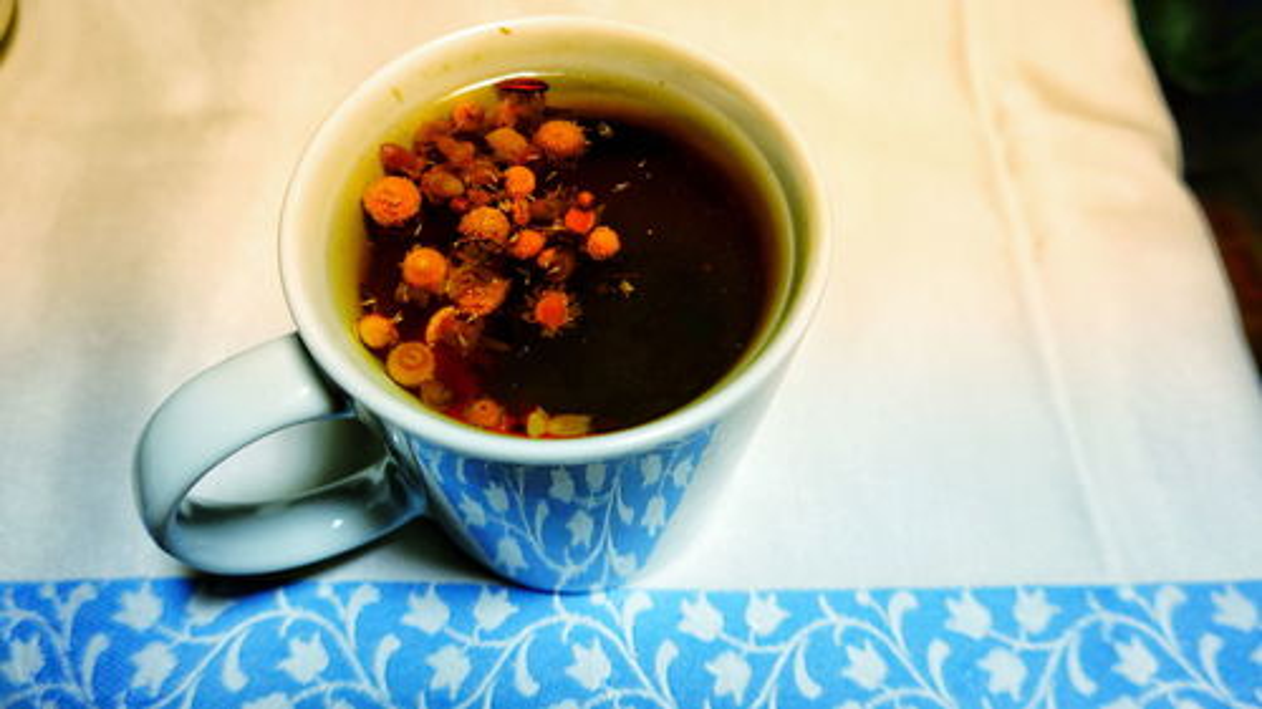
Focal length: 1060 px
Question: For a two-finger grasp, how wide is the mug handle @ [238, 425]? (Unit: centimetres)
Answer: Approximately 3.9 centimetres.

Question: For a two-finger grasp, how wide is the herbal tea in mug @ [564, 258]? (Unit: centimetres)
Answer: Approximately 7.9 centimetres.

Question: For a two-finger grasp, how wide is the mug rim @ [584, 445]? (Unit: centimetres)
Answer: Approximately 8.3 centimetres.

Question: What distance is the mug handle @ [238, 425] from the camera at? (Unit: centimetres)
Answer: The depth is 16.5 centimetres.

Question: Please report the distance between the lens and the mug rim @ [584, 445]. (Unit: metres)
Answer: Roughly 0.156 metres.

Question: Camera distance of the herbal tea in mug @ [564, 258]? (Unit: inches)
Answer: It's about 8.0 inches away.

